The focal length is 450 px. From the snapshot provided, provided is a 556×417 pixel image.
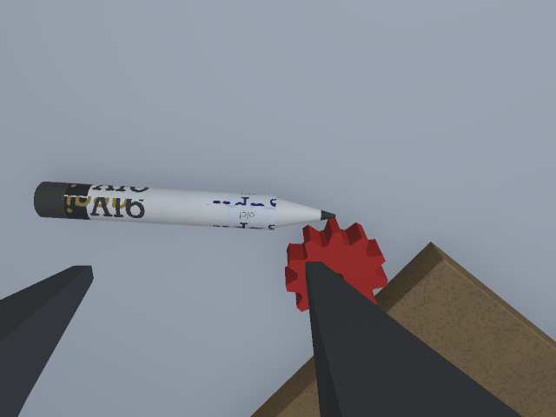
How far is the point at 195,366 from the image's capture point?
261 millimetres

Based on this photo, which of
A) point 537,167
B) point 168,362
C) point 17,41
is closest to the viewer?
point 17,41

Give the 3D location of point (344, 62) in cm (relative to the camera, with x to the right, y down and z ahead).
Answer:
(2.9, -6.4, 19.8)

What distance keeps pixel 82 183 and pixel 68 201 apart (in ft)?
0.040

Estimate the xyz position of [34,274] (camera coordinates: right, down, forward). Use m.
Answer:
(-0.129, 0.035, 0.237)

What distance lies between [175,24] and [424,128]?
0.121m

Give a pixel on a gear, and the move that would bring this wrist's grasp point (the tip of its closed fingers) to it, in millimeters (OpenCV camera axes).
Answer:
(338, 257), offset (50, 7, 92)

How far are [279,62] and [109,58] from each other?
0.074 m

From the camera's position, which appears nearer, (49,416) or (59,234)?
(59,234)

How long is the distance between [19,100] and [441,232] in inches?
8.32

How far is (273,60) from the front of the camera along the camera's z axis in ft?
0.649

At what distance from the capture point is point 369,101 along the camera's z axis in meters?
0.205

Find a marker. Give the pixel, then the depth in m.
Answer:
(170, 206), 0.206 m

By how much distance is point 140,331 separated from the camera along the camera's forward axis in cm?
25.2

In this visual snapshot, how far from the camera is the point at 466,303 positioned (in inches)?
8.77

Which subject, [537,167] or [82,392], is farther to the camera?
[82,392]

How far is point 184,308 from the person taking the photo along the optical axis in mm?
246

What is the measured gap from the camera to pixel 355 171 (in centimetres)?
21.7

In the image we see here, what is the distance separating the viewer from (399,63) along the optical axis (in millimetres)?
199
